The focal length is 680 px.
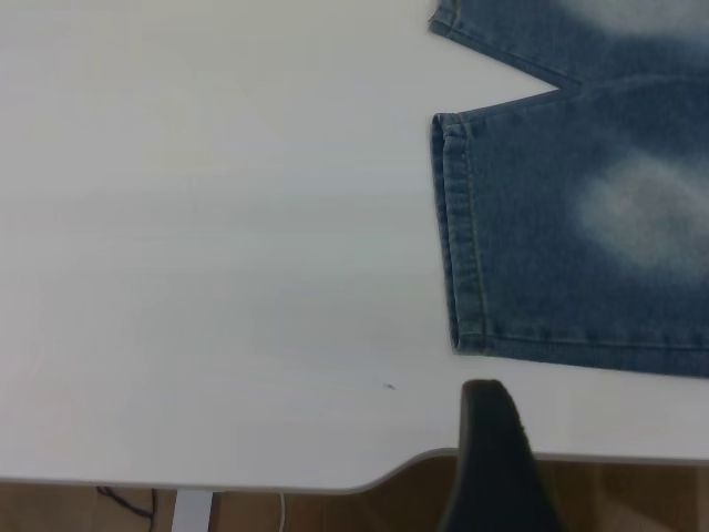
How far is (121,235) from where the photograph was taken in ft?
1.631

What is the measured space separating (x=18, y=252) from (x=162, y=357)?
14.5cm

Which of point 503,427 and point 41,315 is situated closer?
point 503,427

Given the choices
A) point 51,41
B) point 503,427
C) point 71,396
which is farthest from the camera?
point 51,41

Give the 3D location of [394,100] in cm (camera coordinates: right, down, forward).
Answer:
(2.7, -14.2, 55.7)

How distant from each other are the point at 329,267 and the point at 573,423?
187 millimetres

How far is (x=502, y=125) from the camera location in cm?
52.8

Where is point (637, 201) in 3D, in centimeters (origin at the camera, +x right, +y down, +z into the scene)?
(19.4, -5.1, 48.2)

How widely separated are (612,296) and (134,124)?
38.9 centimetres

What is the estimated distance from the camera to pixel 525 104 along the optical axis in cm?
53.9

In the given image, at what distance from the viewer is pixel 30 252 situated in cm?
49.3

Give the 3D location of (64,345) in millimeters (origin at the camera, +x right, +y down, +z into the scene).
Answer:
(-196, 48, 452)

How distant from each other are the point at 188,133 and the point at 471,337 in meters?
0.284

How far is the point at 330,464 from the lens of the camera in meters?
0.403

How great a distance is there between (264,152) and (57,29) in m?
0.254

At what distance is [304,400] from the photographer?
424mm

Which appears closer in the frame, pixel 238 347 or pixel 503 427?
pixel 503 427

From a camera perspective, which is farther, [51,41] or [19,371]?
[51,41]

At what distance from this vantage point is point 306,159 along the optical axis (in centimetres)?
52.8

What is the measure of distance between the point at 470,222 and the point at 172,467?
0.254m

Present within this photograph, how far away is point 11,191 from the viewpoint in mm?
523

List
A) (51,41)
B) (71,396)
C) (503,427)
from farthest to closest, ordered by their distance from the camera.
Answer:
(51,41) → (71,396) → (503,427)

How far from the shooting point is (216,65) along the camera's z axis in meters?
0.589
